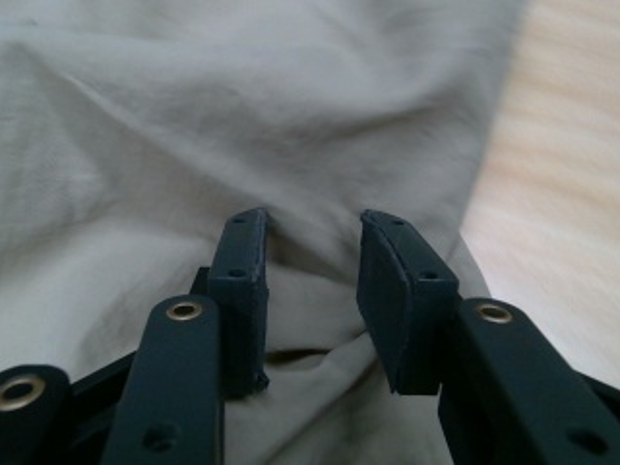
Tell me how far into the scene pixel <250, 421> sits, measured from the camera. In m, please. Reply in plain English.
The camera sees pixel <250, 421> at a depth of 0.086 metres.
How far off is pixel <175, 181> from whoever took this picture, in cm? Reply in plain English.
Seen from the camera, pixel <175, 181> lies at a depth of 11.5 centimetres.
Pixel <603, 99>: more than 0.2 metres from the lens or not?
nope
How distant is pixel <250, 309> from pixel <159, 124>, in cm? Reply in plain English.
The Euclidean distance from pixel <159, 124> to pixel <250, 309> measures 7.0 centimetres.
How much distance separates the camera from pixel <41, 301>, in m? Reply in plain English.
Relative to the camera, pixel <41, 301> sits at a depth of 0.096 metres.
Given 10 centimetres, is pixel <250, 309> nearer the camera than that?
yep
